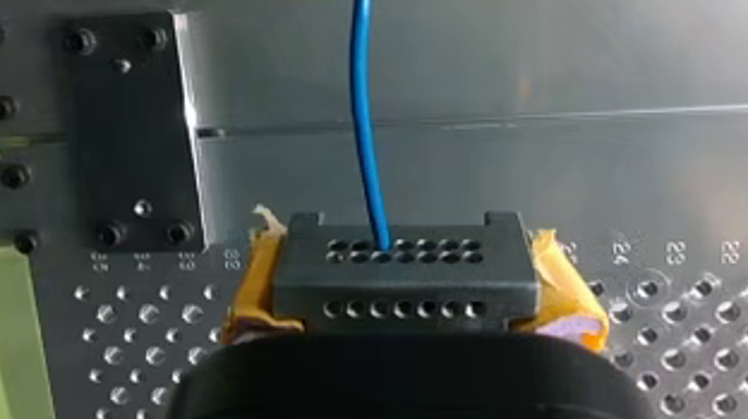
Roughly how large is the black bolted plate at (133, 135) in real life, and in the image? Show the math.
True size ≈ 9.8 cm
Edge pixels: (110, 14), (145, 251)
Apparent size = √((145 − 110)² + (251 − 14)²) = 240 px
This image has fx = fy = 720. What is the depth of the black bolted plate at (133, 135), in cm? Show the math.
Distance = focal length × true size / apparent size = 720 × 9.8 / 240 = 29.4 cm
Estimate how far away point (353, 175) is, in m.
0.290
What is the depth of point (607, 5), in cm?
26.2
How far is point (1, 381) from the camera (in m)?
0.336
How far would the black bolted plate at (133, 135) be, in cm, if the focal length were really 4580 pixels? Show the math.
Distance = focal length × true size / apparent size = 4580 × 9.8 / 240 = 187.0 cm
